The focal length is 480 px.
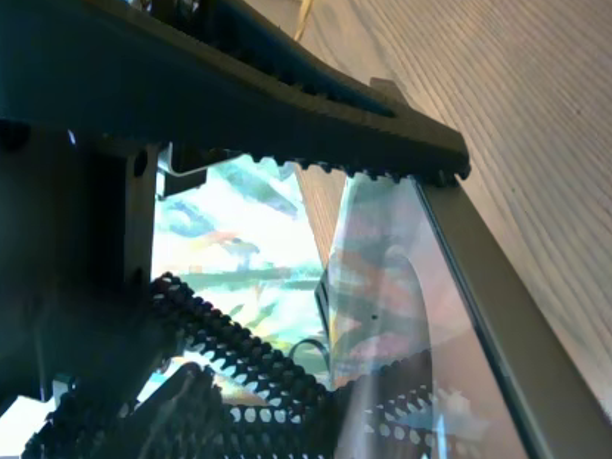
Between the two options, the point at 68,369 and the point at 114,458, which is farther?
the point at 68,369

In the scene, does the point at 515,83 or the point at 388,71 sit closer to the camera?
the point at 515,83

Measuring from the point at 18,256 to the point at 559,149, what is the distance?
0.264m

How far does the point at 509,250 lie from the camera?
0.295 meters

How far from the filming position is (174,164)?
0.156 metres

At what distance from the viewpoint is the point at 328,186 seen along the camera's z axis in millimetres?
586

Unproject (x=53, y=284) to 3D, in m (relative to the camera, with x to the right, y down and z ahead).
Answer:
(-0.052, 0.011, 0.099)

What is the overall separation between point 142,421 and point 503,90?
0.983 ft

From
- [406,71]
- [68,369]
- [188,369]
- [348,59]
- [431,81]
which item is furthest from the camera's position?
[348,59]

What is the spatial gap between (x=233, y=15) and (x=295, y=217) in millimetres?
908

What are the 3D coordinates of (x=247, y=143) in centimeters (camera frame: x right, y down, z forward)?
(-0.8, -1.2, 6.5)

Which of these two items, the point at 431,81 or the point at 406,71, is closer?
the point at 431,81

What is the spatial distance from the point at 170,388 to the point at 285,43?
62 millimetres

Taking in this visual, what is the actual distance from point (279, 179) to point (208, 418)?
2.753ft

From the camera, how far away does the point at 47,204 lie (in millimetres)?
88

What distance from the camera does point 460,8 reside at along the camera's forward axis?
1.129 feet

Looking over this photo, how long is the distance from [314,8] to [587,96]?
18.67 inches

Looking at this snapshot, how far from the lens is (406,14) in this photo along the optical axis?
41.6cm

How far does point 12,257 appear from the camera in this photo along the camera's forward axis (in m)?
0.080

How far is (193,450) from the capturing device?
7.6cm

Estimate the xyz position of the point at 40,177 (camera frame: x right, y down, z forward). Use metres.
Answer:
(-0.046, -0.009, 0.082)

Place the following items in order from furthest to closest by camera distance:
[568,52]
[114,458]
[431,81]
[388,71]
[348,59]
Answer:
[348,59] → [388,71] → [431,81] → [568,52] → [114,458]

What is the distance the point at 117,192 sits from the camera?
10.8cm
